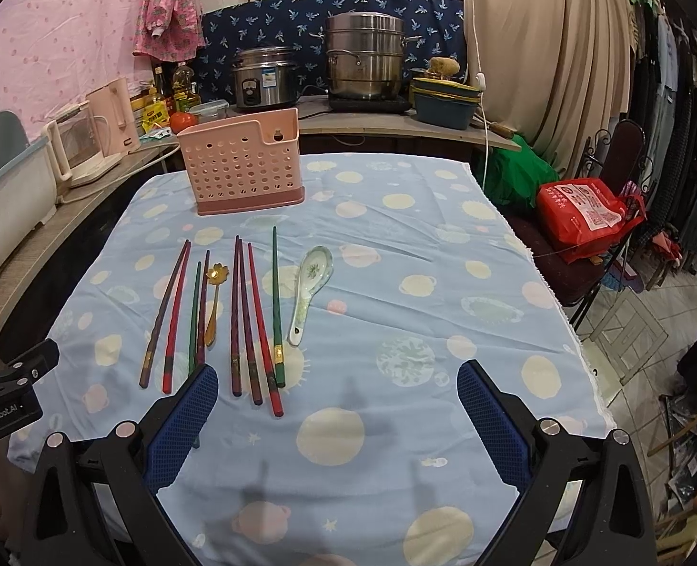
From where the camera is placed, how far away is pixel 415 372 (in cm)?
24.3

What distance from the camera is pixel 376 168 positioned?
0.564m

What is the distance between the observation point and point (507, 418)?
0.074m

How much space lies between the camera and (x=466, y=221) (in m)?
0.421

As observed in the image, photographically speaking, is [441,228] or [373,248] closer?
[373,248]

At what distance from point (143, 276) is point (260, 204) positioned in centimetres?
21.5

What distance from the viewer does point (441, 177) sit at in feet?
1.781

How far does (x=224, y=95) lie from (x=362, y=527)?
1.585 meters

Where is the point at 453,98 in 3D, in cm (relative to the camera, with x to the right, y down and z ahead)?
(31.1, -53.5, 70.1)

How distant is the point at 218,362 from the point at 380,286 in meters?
0.184

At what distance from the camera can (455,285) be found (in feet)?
1.051

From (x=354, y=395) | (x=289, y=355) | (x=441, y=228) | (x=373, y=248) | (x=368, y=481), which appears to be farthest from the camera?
(x=441, y=228)

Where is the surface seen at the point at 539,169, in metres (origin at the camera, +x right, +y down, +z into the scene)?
(0.734, -0.433, 0.897)

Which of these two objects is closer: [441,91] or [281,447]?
[281,447]

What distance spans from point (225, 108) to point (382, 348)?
1.021 metres

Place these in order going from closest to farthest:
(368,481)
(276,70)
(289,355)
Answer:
(368,481), (289,355), (276,70)

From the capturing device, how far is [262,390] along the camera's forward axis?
231mm

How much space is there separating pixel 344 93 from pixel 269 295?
2.828 ft

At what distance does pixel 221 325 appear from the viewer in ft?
0.924

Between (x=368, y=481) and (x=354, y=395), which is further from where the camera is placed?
(x=354, y=395)

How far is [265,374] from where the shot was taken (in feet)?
0.798

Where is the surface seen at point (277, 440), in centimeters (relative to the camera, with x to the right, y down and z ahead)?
(-5.3, 12.1, 20.0)

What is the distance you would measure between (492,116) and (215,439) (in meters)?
1.394
